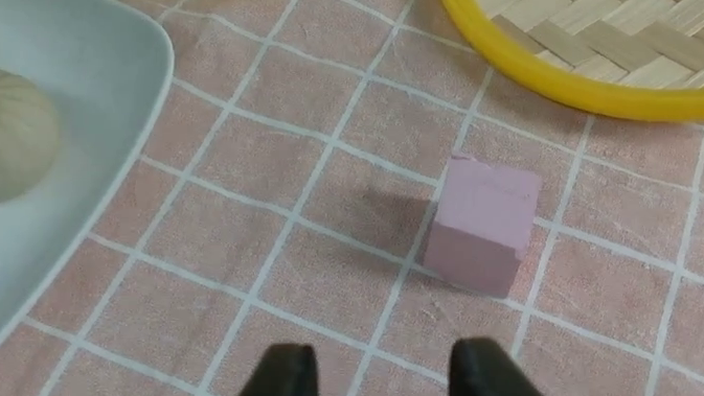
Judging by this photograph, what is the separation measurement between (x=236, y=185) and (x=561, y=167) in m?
0.135

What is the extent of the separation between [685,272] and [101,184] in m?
0.229

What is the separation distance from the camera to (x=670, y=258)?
375mm

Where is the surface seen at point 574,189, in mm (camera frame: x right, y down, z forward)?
(92, -4, 392)

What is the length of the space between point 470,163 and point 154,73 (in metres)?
0.134

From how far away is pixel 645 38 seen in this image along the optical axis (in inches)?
16.90

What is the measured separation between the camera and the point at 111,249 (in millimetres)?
363

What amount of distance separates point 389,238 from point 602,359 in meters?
0.091

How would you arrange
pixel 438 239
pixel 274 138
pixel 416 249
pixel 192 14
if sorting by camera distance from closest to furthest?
1. pixel 438 239
2. pixel 416 249
3. pixel 274 138
4. pixel 192 14

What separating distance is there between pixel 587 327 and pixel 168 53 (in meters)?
0.196

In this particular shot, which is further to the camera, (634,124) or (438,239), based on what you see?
(634,124)

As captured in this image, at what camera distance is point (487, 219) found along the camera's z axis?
33.9 centimetres

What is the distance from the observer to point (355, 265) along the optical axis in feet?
1.199

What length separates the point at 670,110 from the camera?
0.395 metres

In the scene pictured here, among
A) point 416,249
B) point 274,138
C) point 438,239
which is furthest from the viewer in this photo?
point 274,138

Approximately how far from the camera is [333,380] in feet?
1.108

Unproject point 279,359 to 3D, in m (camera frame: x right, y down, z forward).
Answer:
(-0.008, 0.018, 0.107)

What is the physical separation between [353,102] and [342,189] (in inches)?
1.81

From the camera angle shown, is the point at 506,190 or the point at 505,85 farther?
the point at 505,85

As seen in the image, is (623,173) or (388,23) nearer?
(623,173)

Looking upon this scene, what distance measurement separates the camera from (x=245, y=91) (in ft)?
1.358

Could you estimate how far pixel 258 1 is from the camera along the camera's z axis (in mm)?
441

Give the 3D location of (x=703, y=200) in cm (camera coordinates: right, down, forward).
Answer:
(14.3, 0.1, 39.1)
